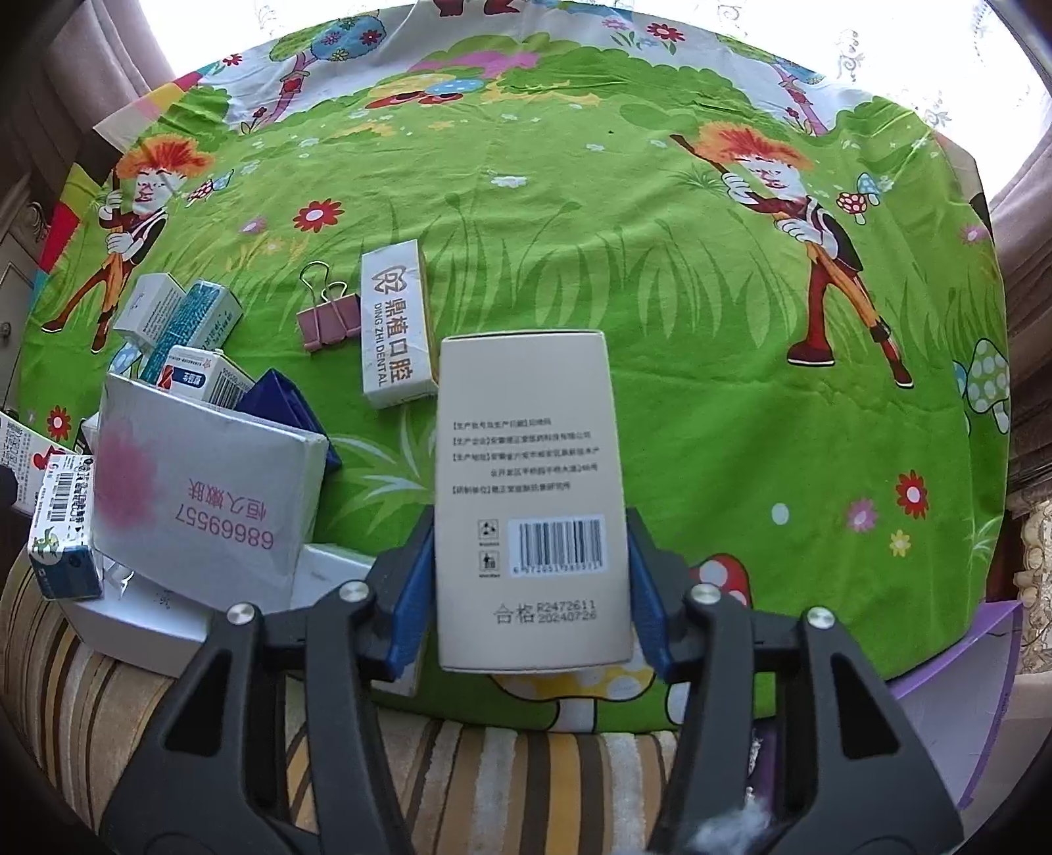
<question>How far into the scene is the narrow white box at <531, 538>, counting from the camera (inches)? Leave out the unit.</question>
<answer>3.9</answer>
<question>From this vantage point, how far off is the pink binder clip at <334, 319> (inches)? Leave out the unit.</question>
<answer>6.8</answer>
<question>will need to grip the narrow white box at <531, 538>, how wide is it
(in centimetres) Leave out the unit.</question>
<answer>4.9</answer>
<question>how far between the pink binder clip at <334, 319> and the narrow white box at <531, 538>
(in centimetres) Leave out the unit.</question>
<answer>14.1</answer>
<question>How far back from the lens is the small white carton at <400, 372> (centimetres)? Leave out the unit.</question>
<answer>15.4</answer>
